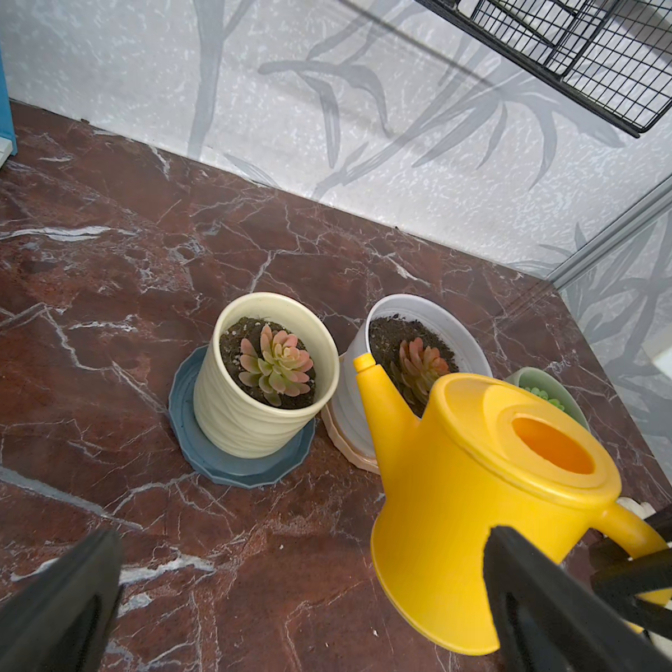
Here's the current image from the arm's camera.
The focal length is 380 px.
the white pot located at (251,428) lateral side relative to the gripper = left
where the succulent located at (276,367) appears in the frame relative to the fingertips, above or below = above
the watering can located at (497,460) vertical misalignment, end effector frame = down: 4 cm
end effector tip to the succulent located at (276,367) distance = 20 cm
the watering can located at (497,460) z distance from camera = 17 cm
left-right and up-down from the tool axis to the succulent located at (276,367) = left: 2 cm / down: 7 cm
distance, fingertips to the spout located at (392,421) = 17 cm
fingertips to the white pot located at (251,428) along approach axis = 16 cm
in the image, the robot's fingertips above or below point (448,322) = below
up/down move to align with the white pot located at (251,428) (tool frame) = down: 10 cm
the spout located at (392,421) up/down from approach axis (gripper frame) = down: 8 cm
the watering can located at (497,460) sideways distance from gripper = right: 9 cm
